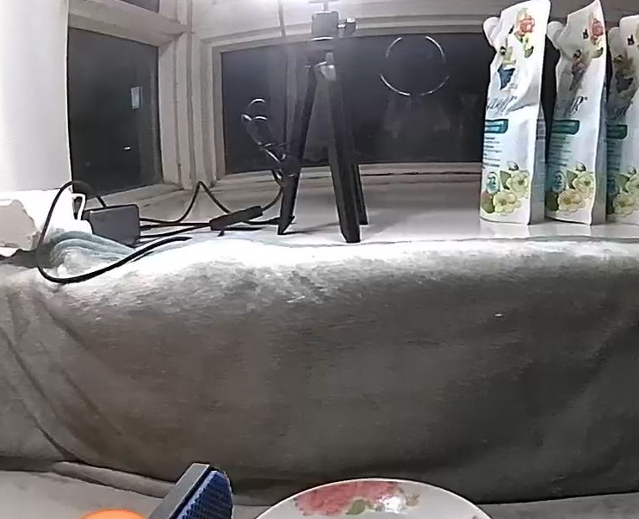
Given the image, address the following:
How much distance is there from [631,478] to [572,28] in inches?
17.18

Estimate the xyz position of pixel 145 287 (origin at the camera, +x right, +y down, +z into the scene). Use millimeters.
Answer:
(-131, 17, 384)

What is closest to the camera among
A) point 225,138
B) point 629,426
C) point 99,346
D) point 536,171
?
point 629,426

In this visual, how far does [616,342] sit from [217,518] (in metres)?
0.308

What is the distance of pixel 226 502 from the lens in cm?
10.7

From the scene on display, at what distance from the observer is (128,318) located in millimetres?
381

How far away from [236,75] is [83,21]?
44.2 centimetres

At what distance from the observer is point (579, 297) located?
316mm

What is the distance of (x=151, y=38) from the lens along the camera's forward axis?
3.331 ft

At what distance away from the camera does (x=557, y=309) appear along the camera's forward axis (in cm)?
32.0

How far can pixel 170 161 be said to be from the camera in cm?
113.0

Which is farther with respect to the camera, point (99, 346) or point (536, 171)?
point (536, 171)

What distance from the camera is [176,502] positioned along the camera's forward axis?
94 mm

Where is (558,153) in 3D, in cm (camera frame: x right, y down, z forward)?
(22.9, -11.0, 47.8)

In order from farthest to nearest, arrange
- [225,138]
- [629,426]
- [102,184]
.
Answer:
[225,138] > [102,184] > [629,426]

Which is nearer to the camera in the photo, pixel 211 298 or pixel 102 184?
pixel 211 298

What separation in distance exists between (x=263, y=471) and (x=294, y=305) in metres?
0.141

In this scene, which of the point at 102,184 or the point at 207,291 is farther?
the point at 102,184

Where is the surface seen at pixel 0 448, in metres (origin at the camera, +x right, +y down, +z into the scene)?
(-0.341, 0.174, 0.451)

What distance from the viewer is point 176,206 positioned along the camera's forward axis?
0.987m

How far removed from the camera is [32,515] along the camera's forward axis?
39.0cm

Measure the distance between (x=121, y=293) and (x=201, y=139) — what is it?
82.3cm

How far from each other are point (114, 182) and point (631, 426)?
993 millimetres
